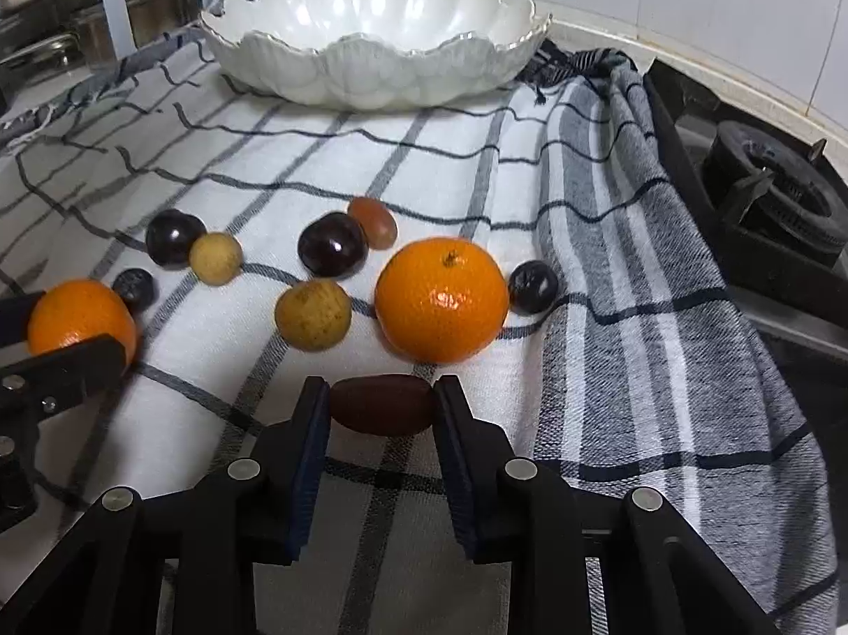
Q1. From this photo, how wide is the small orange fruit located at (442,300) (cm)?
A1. Looks like 4.4 cm.

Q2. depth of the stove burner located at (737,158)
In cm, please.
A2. Around 17.6 cm.

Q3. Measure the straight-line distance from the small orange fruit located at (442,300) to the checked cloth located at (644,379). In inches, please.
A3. Around 3.2 in.

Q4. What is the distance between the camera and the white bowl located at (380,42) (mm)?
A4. The camera is 205 mm from the white bowl located at (380,42).

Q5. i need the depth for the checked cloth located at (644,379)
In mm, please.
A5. Somewhere near 131 mm.

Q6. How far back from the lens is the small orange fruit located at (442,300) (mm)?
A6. I'd estimate 136 mm.

